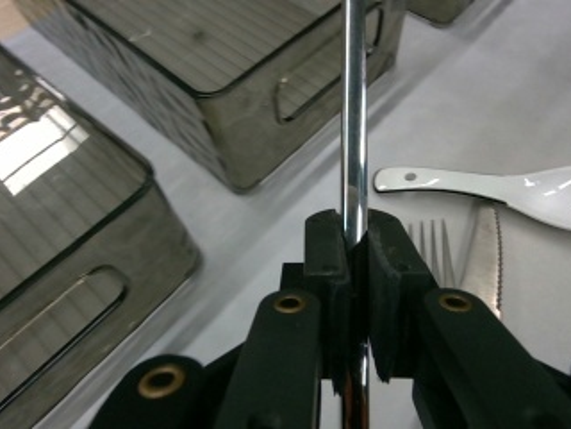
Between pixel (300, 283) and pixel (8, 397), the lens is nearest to pixel (300, 283).
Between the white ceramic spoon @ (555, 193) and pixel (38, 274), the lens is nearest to pixel (38, 274).
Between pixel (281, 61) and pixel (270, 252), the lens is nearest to pixel (281, 61).
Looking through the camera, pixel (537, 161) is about 0.215 metres away.
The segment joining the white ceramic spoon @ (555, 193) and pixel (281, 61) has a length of 0.163 metres.
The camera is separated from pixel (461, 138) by 0.228 metres.
